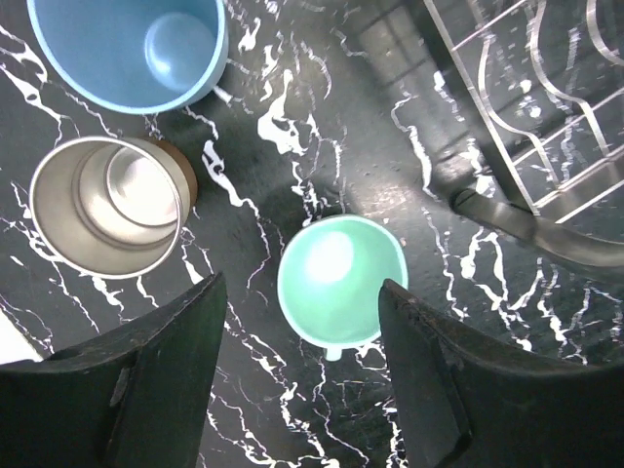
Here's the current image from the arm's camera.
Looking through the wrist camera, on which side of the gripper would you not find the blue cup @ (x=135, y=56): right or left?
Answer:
right
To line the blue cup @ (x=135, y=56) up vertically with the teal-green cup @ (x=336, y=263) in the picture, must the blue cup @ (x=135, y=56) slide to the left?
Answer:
no
